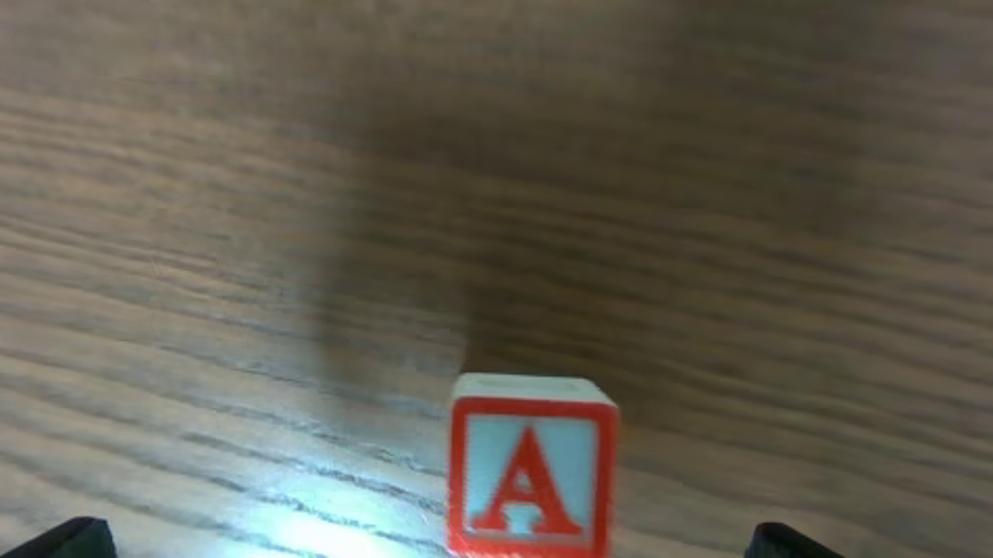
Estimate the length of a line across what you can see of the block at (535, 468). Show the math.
True size: about 2.8 cm
Edge pixels: (450, 465), (612, 472)
Size in pixels = sqrt((612 - 450)^2 + (472 - 465)^2) = 162 px
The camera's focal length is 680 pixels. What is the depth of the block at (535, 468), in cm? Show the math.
Distance = focal length * true size / size in pixels = 680 * 2.8 / 162 = 11.8 cm
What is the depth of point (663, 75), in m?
0.143
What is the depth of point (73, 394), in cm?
16.0
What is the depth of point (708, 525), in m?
0.147
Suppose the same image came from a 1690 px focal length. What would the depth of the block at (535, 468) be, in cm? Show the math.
Distance = focal length * true size / size in pixels = 1690 * 2.8 / 162 = 29.2 cm
